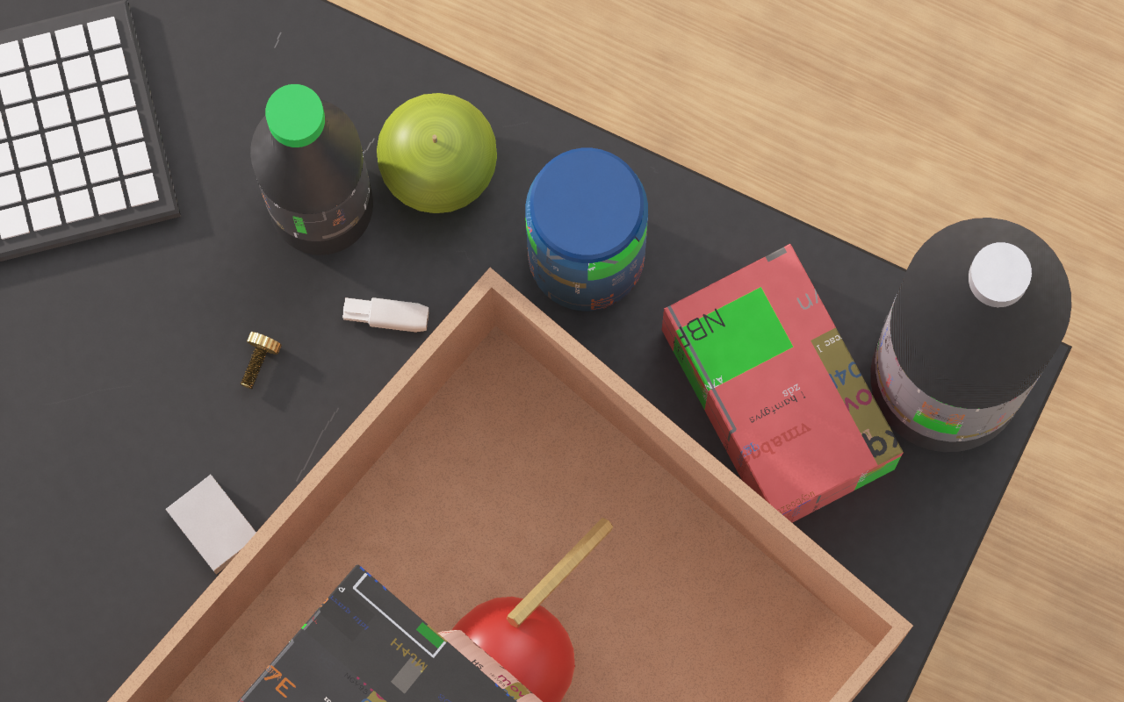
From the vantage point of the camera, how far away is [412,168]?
7.746 feet

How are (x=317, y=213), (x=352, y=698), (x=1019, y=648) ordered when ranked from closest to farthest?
1. (x=352, y=698)
2. (x=317, y=213)
3. (x=1019, y=648)

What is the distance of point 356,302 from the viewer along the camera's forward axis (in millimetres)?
2397

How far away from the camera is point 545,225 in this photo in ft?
7.43

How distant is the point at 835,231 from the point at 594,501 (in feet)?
2.52

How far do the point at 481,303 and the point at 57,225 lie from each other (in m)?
0.27

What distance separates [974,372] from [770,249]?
11.08 inches

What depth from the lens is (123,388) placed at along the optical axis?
94.45 inches

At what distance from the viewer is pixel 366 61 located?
7.977 feet

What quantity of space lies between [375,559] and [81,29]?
0.35m

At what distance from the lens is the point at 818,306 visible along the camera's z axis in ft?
7.67

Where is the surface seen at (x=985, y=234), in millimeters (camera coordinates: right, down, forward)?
(216, -59, 2147)

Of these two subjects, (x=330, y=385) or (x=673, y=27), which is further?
(x=673, y=27)

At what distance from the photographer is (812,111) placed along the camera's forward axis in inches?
123.03

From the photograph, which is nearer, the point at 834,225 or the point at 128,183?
the point at 128,183

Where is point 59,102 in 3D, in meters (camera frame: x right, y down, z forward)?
(-0.288, -0.143, 2.411)

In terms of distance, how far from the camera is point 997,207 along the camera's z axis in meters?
3.11

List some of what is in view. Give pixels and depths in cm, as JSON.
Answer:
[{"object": "block", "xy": [212, 523], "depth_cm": 236.8}]
